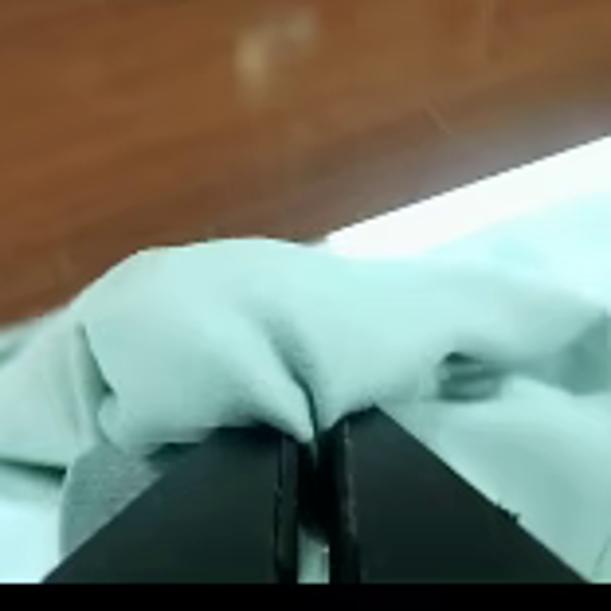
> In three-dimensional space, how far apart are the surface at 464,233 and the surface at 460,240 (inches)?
0.4 inches
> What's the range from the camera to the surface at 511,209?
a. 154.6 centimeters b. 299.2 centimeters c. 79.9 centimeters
c. 79.9 centimeters
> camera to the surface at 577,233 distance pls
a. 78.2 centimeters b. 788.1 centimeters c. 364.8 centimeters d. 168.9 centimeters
a. 78.2 centimeters
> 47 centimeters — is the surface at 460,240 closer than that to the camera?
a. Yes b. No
b. No
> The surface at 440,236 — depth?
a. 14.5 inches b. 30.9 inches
b. 30.9 inches
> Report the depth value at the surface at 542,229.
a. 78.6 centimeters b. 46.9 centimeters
a. 78.6 centimeters
